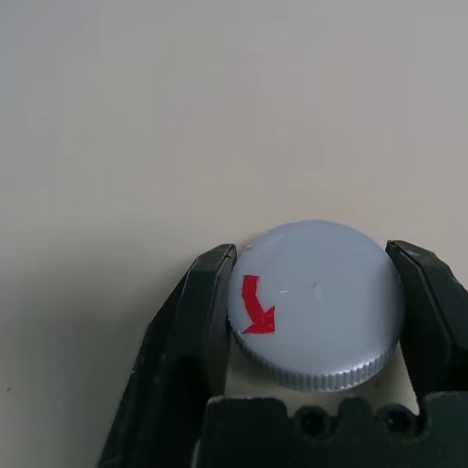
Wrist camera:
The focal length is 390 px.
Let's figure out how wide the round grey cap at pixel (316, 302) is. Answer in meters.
0.046 m
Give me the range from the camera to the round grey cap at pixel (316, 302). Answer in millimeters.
101 mm
